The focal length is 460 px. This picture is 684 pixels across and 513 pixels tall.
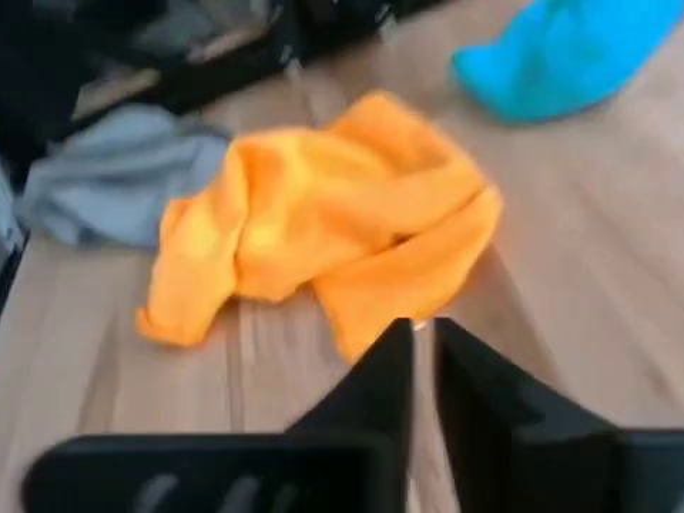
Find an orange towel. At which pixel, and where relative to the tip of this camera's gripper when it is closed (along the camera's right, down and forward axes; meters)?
(332,214), offset (-0.026, -0.047, 0.208)

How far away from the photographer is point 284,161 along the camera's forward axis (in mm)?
345

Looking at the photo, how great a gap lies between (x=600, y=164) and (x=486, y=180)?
7.9 centimetres

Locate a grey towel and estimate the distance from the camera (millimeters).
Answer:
(118, 170), 443 millimeters

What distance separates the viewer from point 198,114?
0.523 m

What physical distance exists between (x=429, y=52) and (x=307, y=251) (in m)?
0.255

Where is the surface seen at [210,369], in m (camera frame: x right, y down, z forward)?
(-0.086, 0.074, 0.312)

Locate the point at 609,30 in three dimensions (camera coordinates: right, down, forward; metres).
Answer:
(0.205, -0.173, 0.335)

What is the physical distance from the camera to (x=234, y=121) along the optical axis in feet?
1.597

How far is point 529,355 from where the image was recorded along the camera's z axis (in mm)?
238

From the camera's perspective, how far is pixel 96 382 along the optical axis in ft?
1.123

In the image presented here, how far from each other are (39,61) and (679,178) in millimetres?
658

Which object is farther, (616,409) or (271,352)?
(271,352)

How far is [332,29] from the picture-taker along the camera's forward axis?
488 mm

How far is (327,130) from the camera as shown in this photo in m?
0.401

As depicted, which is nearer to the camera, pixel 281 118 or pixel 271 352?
pixel 271 352

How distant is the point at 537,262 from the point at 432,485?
138 millimetres

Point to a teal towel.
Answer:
(562, 52)

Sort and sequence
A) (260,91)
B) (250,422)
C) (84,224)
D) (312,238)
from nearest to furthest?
(250,422)
(312,238)
(84,224)
(260,91)

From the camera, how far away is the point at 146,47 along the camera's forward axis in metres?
0.486
